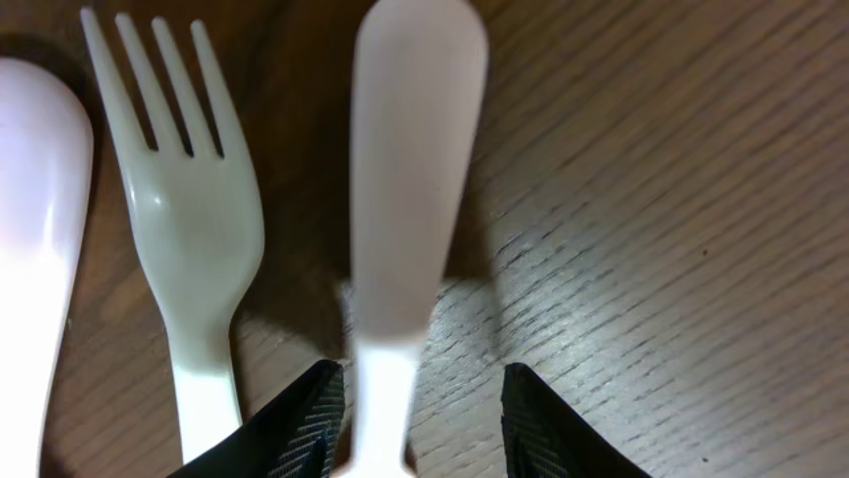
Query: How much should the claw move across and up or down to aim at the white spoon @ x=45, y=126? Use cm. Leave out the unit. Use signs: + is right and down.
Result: [-6.9, -5.7]
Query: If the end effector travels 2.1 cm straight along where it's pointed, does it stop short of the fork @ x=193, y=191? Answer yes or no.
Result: no
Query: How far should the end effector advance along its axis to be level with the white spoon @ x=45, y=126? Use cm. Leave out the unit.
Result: 0.8
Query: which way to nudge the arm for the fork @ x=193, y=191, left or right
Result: left
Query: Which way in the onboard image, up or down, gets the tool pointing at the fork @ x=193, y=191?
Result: up
